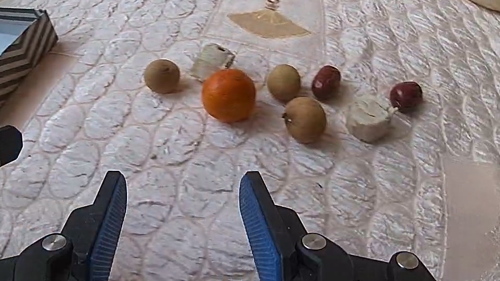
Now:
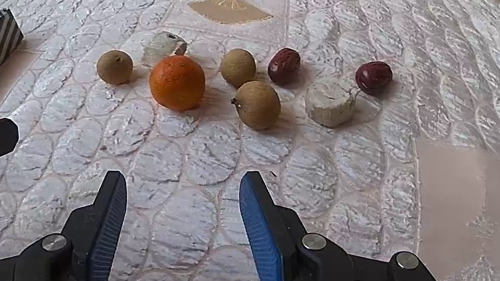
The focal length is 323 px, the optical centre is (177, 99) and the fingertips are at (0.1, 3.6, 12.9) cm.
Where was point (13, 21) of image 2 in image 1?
[49, 22]
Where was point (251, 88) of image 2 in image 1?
[302, 103]
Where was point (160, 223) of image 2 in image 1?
[216, 232]
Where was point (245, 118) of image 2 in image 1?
[295, 132]
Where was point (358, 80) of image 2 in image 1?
[392, 99]
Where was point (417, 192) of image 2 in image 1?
[444, 203]
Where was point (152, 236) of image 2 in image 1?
[209, 245]
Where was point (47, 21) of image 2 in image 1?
[82, 24]
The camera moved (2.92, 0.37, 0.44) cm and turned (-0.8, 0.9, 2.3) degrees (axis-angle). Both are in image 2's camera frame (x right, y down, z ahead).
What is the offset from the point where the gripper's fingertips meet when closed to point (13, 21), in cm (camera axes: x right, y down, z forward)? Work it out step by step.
Match in image 1: (49, 22)
Lens distortion: too large to triangulate
Depth by eye ~ 27.2 cm
Right of the camera ~ -15.6 cm
Down from the camera ~ -7.5 cm
Offset = (right, down, depth) - fingertips = (-15.6, -7.5, 27.2) - (0.1, 3.6, 12.9) = (-15.7, -11.1, 14.3) cm
If I closed now, would that point be between the fingertips? no
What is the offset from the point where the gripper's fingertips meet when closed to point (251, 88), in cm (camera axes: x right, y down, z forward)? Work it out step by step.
Match in image 1: (302, 103)
Lens distortion: too large to triangulate
Depth by eye ~ 17.7 cm
Right of the camera ~ 4.2 cm
Down from the camera ~ -0.7 cm
Offset = (right, down, depth) - fingertips = (4.2, -0.7, 17.7) - (0.1, 3.6, 12.9) = (4.1, -4.3, 4.8) cm
If I closed now, would that point be between the fingertips? no
